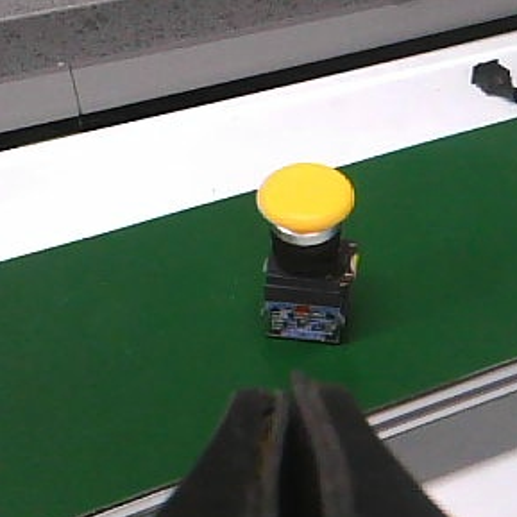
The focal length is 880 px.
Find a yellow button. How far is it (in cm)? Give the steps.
Position in the image: (305, 199)
Opposite edges: (256, 198), (353, 198)
Apparent span = 353 - 256 = 97 px
Actual span ≈ 3.7 cm
Distance = focal length × actual span / apparent span = 880 × 3.7 / 97 = 33.6 cm
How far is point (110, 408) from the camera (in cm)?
36.3
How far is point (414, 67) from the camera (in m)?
0.66
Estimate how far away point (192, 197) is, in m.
0.56
